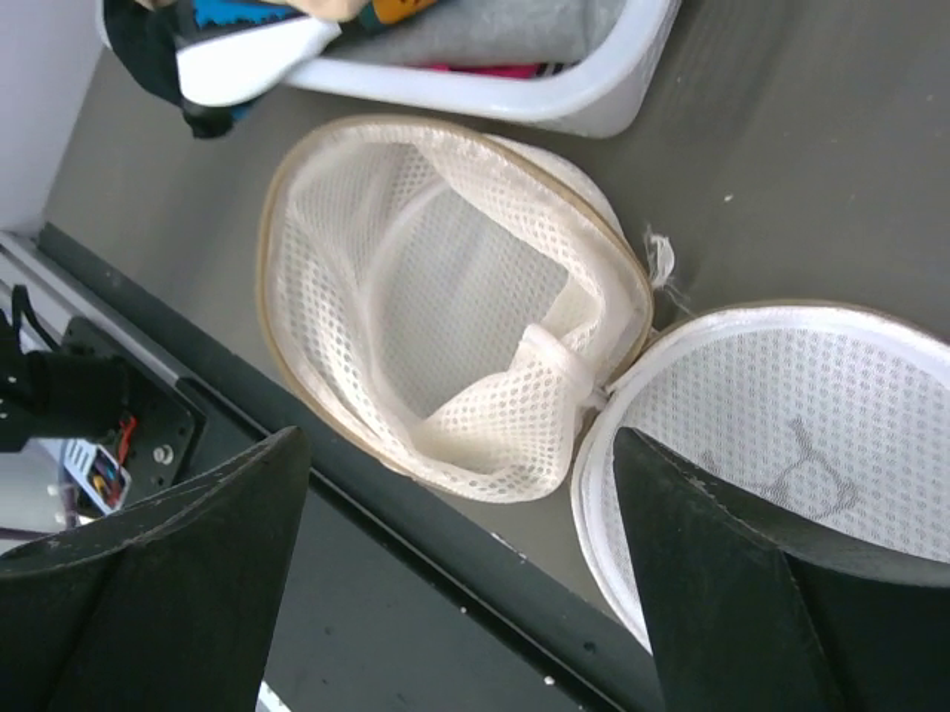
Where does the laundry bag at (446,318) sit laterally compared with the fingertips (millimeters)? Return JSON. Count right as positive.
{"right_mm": -10}
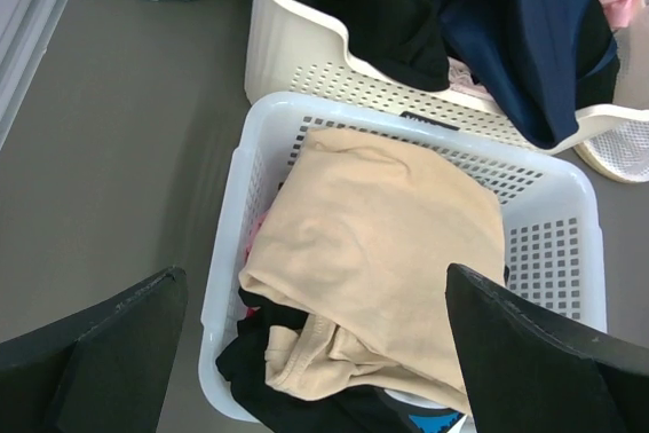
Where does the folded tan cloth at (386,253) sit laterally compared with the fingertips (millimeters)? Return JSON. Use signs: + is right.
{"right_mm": 60}
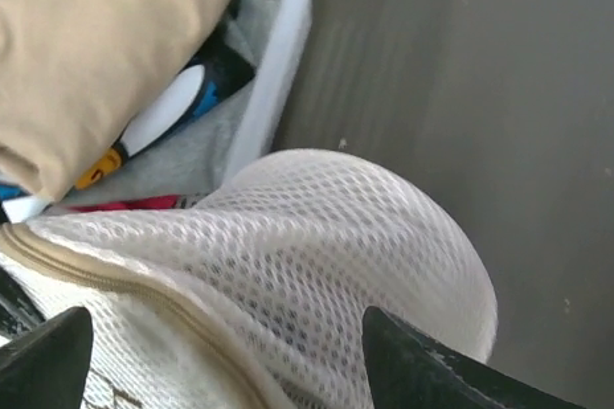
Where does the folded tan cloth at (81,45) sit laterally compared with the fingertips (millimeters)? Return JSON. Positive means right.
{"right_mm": -110}
